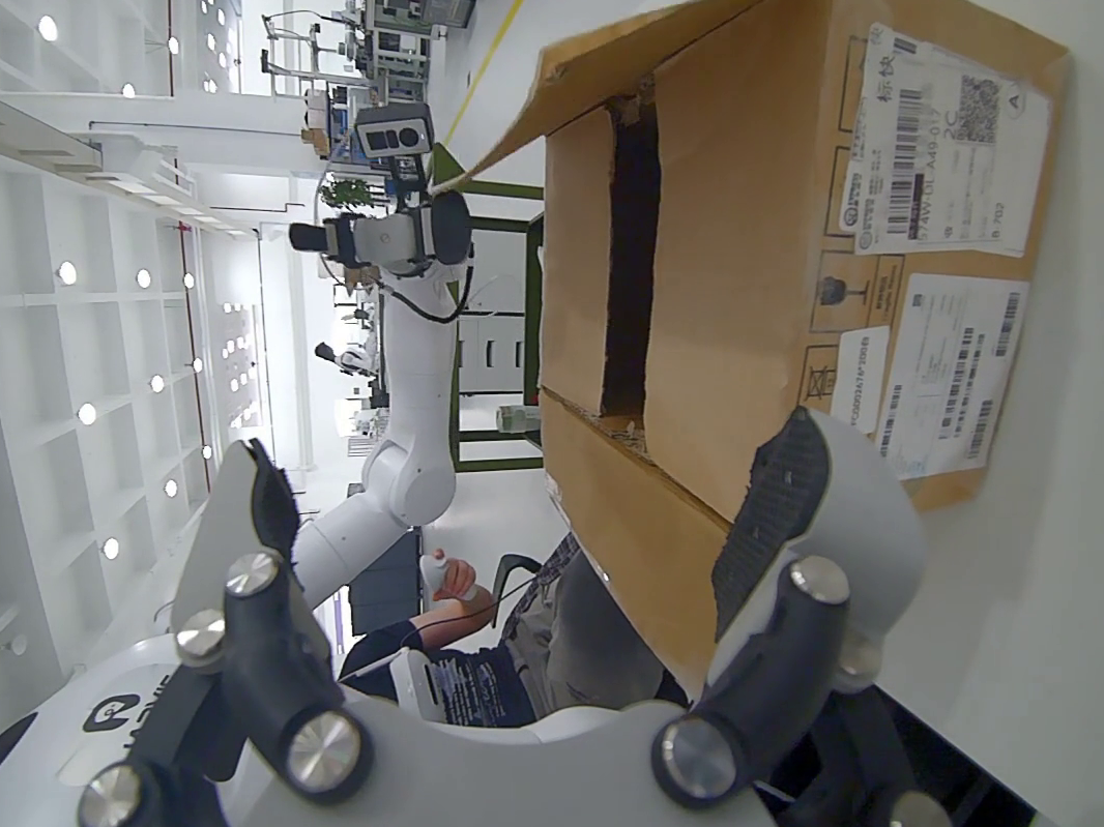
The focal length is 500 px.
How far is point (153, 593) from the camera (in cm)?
570.7
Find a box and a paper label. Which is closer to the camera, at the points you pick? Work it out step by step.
Box: at (799, 182), depth ≈ 19.1 cm
Paper label: at (959, 330), depth ≈ 22.2 cm
Depths: 19.1 < 22.2
Answer: box
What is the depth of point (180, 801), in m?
0.061
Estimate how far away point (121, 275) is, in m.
5.732
